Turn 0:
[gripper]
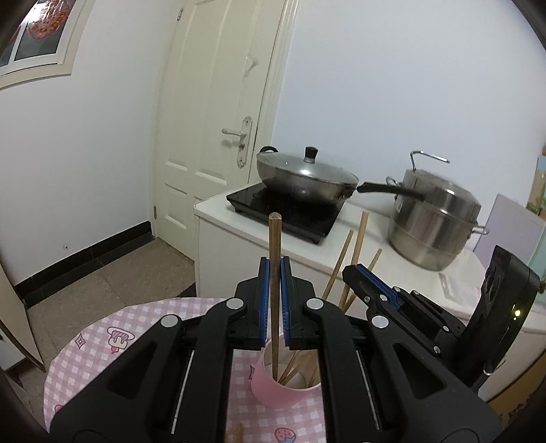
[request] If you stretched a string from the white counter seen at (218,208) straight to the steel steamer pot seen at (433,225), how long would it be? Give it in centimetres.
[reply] 58.0
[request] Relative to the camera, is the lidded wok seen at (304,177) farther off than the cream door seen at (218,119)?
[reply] no
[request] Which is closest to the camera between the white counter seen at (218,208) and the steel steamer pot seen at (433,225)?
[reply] steel steamer pot
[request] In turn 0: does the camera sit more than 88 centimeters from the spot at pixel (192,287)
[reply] yes
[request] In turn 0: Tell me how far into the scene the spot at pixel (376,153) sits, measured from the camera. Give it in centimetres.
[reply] 73.6
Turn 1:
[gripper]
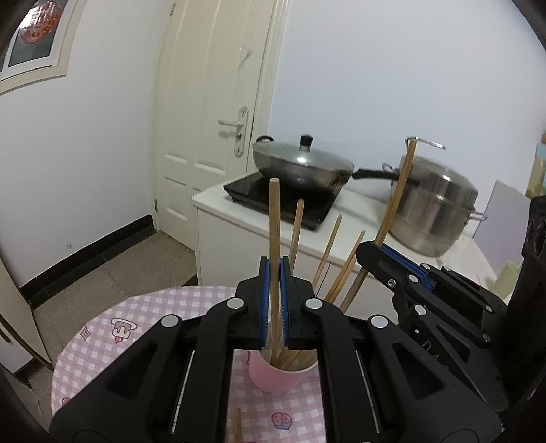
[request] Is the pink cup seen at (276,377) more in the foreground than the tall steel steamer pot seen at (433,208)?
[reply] yes
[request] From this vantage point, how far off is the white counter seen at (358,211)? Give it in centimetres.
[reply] 66.4
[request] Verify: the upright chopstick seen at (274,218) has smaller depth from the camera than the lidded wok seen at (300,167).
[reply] yes
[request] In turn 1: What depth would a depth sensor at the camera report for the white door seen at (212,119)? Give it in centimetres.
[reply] 101.2
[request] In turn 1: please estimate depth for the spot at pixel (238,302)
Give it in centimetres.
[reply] 7.8
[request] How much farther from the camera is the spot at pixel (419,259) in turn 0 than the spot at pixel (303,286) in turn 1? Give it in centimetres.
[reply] 37.1
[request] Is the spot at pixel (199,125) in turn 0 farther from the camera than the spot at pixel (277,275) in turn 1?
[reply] yes
